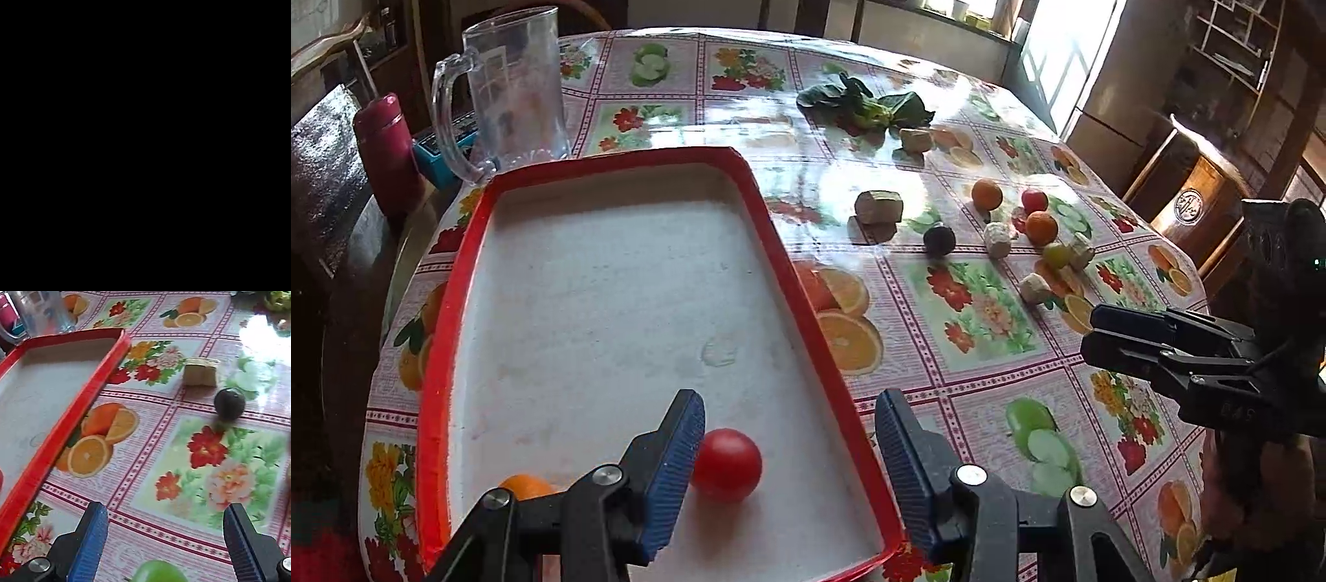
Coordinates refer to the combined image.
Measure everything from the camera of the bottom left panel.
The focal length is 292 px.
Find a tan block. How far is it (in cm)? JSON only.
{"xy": [200, 371], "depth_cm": 27.2}
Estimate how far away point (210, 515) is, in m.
0.191
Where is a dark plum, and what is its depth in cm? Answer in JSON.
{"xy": [229, 403], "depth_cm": 23.6}
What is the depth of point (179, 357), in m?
0.328
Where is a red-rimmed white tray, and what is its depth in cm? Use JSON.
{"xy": [80, 411], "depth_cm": 27.9}
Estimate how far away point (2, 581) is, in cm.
7.1
